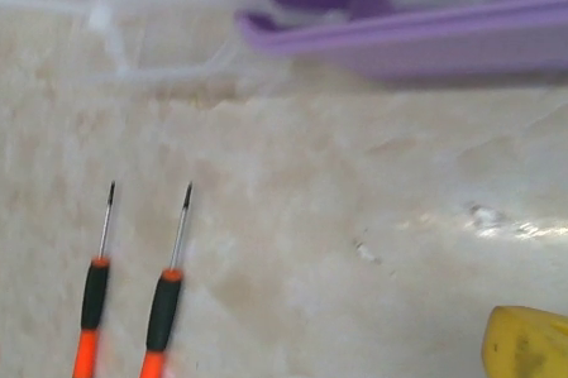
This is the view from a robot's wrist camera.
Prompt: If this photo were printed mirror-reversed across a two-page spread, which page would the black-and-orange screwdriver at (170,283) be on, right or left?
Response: right

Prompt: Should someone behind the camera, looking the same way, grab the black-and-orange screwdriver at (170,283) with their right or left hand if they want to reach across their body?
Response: right

